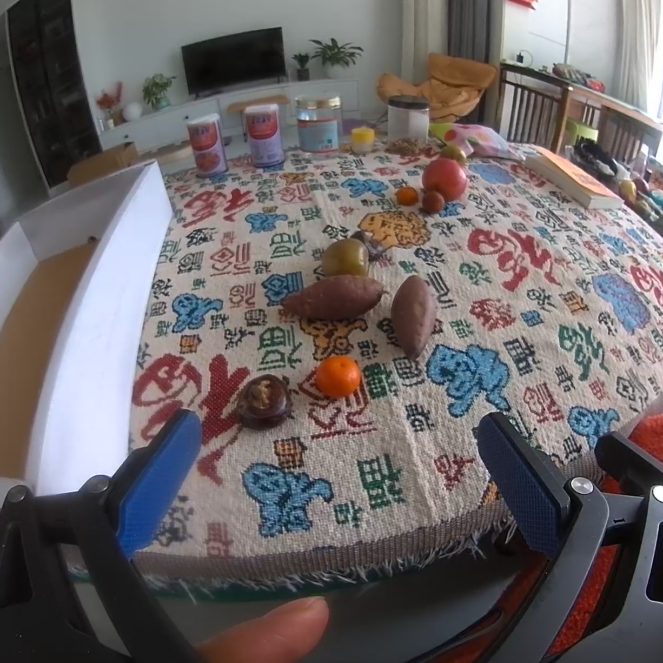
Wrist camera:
Name the side of the dark wrinkled fruit at (264, 401) where the red apple is, left or right. right
Suppose wrapping paper unrolled sideways across the frame reached the small tangerine at (406, 196) first and the book second. Which edge, left or right, did it start at? left
If a torch held at the camera lights two identical objects, which ends up lit more weakly, the small tangerine at (406, 196) or the dark wrinkled fruit at (264, 401)? the small tangerine
Does a band rising from the image's bottom edge touch the dark wrinkled fruit at (264, 401) before it touches the book? yes
To keep the dark wrinkled fruit at (264, 401) from colliding with the small brown fruit at (432, 202), which sideways direction in the image should it not be moved, right or left? right
